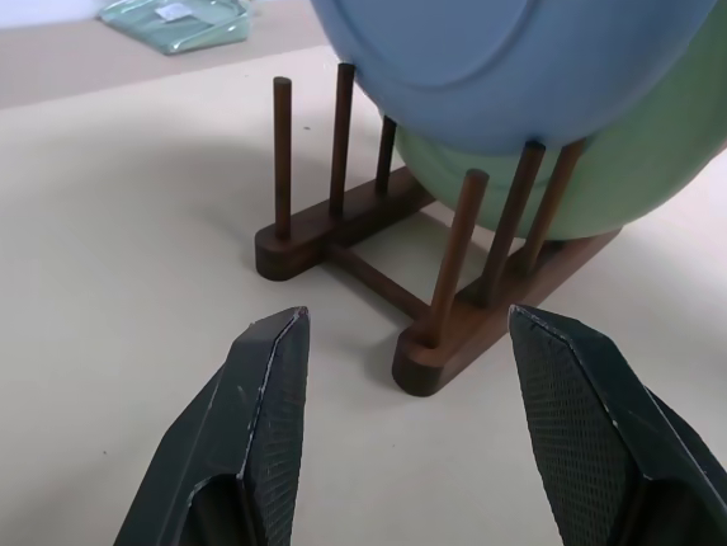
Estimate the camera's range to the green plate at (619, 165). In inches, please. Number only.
8.0
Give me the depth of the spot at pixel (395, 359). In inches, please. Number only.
8.1
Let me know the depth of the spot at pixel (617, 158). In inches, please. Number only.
8.0
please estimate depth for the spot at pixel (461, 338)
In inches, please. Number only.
8.2
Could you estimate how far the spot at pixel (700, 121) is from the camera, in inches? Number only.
7.2
